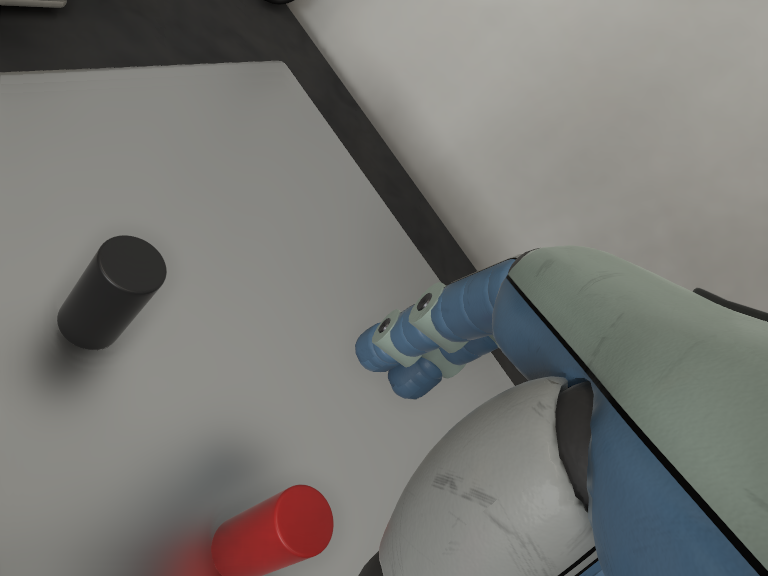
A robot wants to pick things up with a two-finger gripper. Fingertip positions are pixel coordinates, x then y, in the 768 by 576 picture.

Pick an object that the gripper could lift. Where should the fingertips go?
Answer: [[33, 271], [159, 347]]

